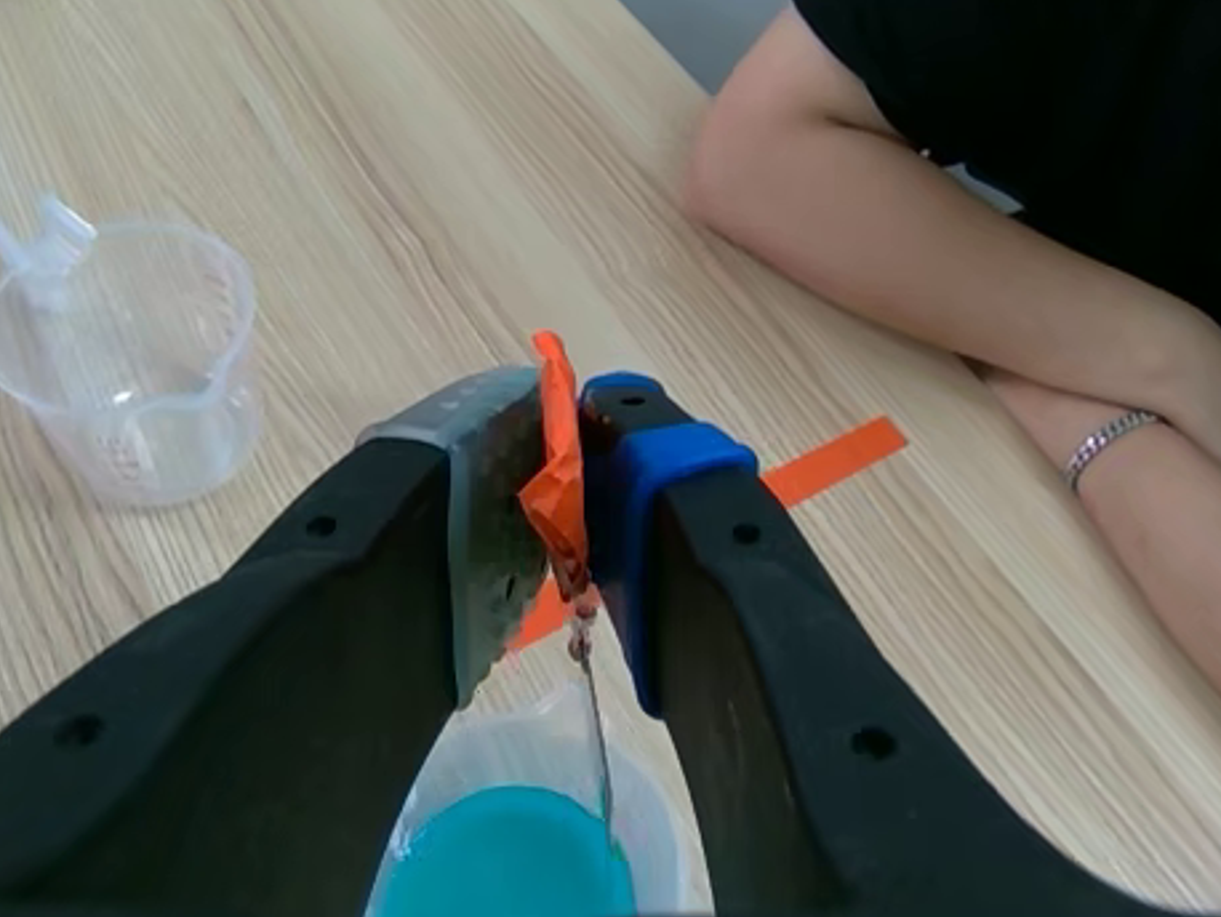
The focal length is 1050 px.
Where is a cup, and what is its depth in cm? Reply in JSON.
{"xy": [118, 323], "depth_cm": 42.7}
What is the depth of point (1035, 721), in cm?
43.7
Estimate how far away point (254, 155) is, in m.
0.56
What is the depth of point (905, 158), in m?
0.52
